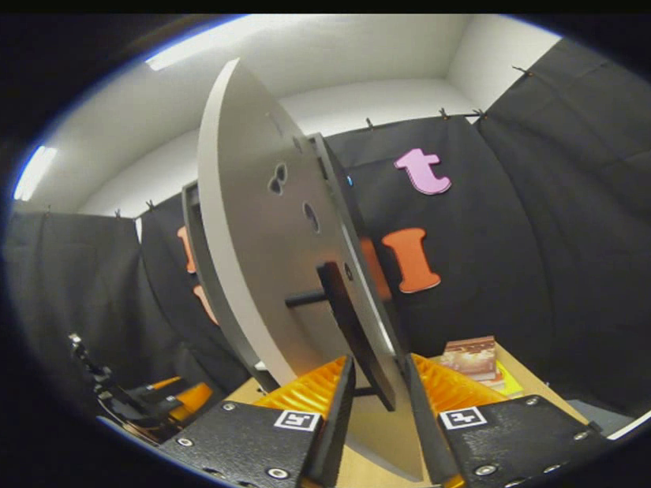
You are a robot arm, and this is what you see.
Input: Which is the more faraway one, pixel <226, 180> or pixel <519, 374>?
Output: pixel <519, 374>
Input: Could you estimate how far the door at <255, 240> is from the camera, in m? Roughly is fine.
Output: ~0.16 metres
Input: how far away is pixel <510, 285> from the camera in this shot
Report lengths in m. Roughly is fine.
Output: ~0.81 metres
